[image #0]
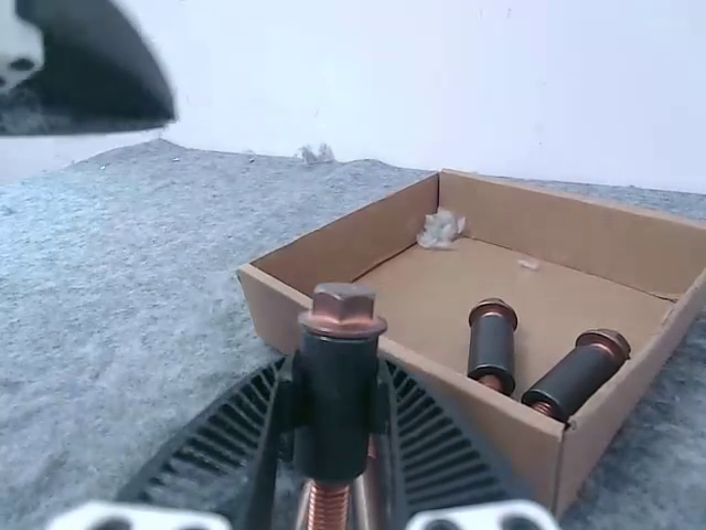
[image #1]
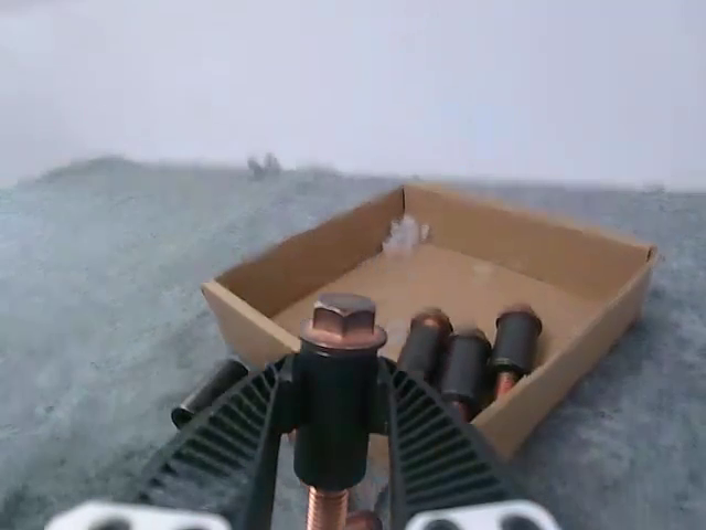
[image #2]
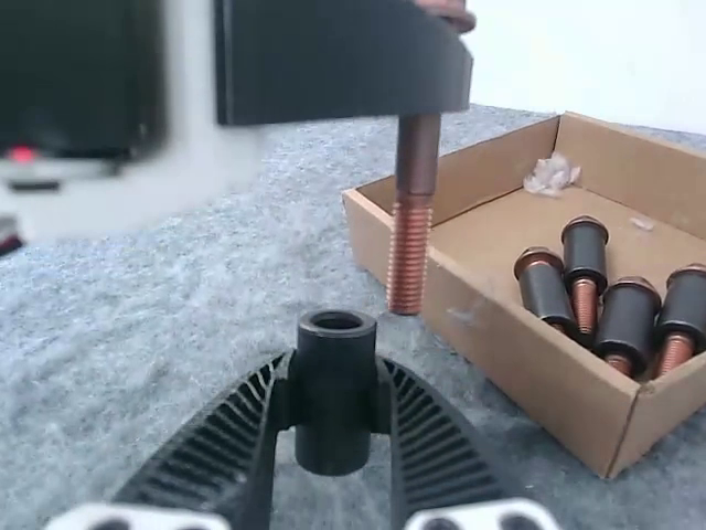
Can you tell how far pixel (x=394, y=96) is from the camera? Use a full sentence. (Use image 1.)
The depth of pixel (x=394, y=96) is 436 mm.
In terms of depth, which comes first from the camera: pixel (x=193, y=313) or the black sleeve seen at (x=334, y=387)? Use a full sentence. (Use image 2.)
Pixel (x=193, y=313) and the black sleeve seen at (x=334, y=387) differ in depth, and the closer of them is the black sleeve seen at (x=334, y=387).
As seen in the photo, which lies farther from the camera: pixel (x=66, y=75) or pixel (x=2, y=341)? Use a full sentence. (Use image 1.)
Depth comparison of pixel (x=66, y=75) and pixel (x=2, y=341): the farther is pixel (x=66, y=75).
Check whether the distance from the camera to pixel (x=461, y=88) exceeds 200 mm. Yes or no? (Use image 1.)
yes
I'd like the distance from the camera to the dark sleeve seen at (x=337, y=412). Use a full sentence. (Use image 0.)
Along the camera's viewing axis, the dark sleeve seen at (x=337, y=412) is 114 mm out.
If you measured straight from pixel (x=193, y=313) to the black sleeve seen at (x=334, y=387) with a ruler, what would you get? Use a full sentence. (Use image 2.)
The 3D distance between pixel (x=193, y=313) and the black sleeve seen at (x=334, y=387) comes to 146 mm.
